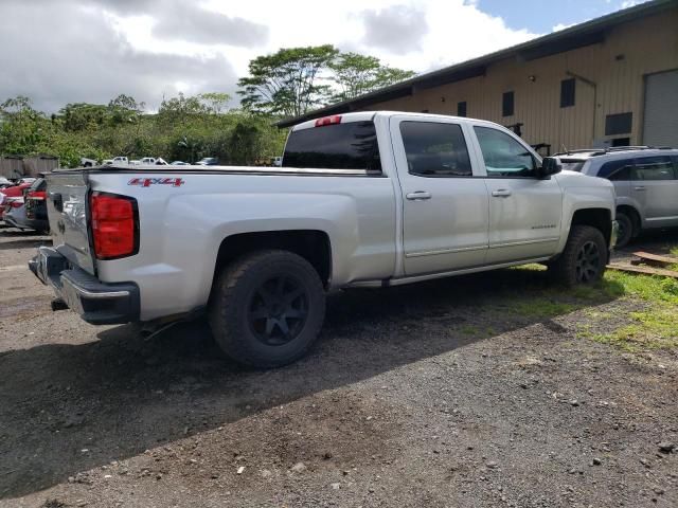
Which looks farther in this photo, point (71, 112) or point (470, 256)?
point (71, 112)

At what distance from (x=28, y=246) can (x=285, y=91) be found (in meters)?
34.0

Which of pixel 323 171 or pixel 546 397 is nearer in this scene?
pixel 546 397

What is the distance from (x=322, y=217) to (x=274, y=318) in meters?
0.82

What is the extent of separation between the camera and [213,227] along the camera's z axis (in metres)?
3.50

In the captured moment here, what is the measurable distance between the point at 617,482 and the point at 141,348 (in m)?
3.50

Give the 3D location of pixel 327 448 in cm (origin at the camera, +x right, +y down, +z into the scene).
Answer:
(-6, 104, 289)

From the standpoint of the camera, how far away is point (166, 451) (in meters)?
2.89

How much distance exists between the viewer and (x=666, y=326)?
15.9 ft

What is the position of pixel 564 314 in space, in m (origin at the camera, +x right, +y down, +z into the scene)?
(2.20, 0.59, 5.28)

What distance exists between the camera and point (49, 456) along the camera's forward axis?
2.84m

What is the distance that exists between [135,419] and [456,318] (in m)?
3.10

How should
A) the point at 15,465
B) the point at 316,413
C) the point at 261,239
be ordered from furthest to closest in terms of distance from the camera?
the point at 261,239 > the point at 316,413 > the point at 15,465

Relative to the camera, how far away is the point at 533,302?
5.77 meters

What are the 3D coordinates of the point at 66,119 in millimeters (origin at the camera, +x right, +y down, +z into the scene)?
(-24780, -12270, 49188)

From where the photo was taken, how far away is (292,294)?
397cm

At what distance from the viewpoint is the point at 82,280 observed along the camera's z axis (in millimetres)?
3436

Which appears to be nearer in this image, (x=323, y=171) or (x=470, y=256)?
(x=323, y=171)

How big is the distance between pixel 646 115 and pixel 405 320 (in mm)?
12941

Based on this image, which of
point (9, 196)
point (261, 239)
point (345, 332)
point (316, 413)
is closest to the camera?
point (316, 413)

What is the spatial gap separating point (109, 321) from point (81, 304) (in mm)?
205

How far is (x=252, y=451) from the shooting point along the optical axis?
2867mm

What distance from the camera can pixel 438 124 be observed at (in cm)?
497
